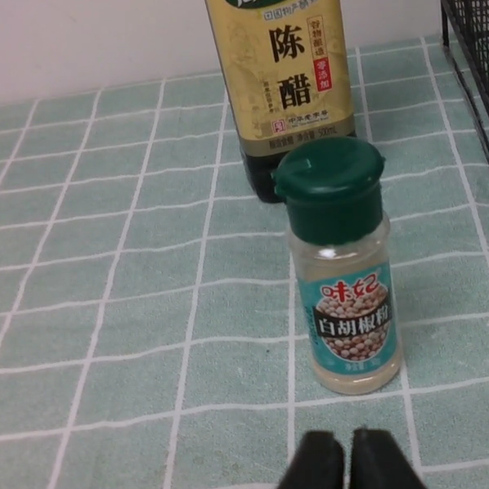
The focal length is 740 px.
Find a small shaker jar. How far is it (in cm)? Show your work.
Location: (347, 276)
Edge pixels: (295, 270), (389, 262)
Span in the image = √((389 − 295)² + (270 − 262)²) = 94 px
Physical span ≈ 3.5 cm
Distance = focal length × physical span / span in the image = 740 × 3.5 / 94 = 27.6 cm
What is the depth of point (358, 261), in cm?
26.6
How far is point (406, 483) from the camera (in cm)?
9.5
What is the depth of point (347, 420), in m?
0.297
